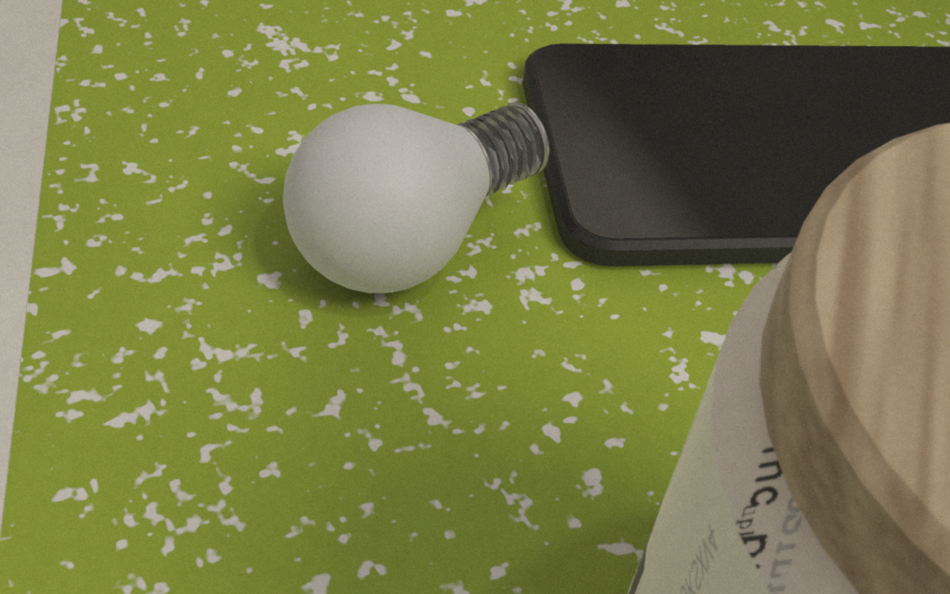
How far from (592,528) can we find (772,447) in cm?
10.9

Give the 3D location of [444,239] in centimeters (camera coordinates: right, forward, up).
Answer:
(-0.6, 24.9, 1.1)

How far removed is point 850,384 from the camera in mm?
115

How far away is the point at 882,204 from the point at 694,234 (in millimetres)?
146

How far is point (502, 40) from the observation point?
13.15 inches

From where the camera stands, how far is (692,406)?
256mm

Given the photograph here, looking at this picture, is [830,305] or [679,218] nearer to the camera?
[830,305]

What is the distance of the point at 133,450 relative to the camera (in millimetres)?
235

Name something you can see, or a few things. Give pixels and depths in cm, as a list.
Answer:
- bulb (401, 188): 24.1 cm

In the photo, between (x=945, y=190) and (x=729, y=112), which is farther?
(x=729, y=112)

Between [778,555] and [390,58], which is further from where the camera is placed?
[390,58]

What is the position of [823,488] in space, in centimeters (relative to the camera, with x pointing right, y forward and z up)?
(3.2, 11.6, -1.8)

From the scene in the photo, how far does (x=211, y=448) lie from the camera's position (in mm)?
237

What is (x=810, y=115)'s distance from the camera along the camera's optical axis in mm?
312

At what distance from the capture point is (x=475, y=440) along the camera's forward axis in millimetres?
244

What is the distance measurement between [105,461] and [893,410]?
0.16 m

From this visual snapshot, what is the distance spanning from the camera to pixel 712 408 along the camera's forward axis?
0.450 feet

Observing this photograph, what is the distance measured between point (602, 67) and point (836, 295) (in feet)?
0.67
